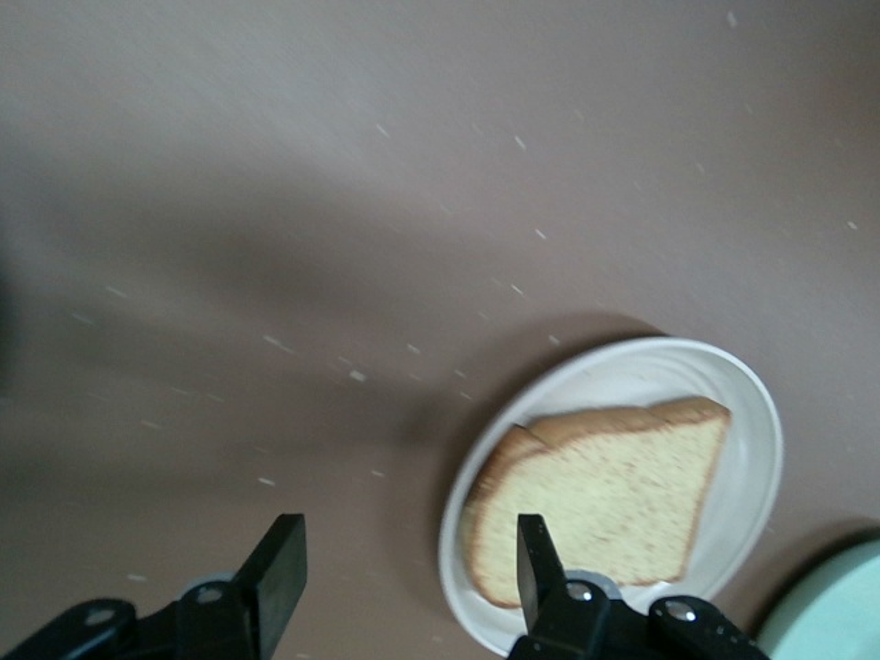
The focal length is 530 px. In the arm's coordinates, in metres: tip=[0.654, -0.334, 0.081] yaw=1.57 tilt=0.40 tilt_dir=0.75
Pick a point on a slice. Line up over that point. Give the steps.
Slice: pixel (615, 477)
Spot straight below the gripper: (365, 400)
Gap right in the picture ≈ 0.122 m
Gap up in the picture ≈ -0.054 m
Picture right, in the arm's axes = (cos(yaw), sin(yaw)) = (cos(1.57), sin(1.57)) = (0.001, 1.000)
Picture up, in the arm's axes = (-sin(yaw), cos(yaw)) = (-1.000, 0.001)
Move = gap right × picture right + gap up × picture up = 0.122 × (0.001, 1.000) + (-0.054) × (-1.000, 0.001) = (0.054, 0.122) m
New position = tip + move = (0.654, -0.334) + (0.054, 0.122) = (0.708, -0.212) m
Distance to move = √(0.054² + 0.122²) = 0.133 m
Already lined up (within 0.02 m)? 0.133 ≥ 0.02, so no
